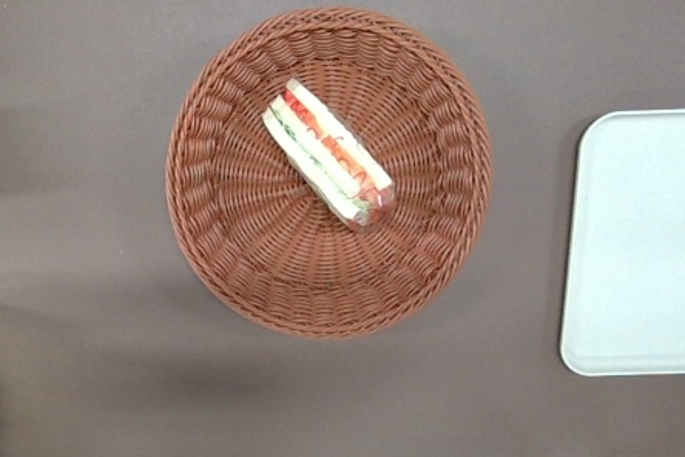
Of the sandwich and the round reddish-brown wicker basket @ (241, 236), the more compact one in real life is the sandwich.
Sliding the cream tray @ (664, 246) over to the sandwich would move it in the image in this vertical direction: up.
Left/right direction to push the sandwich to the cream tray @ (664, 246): right.
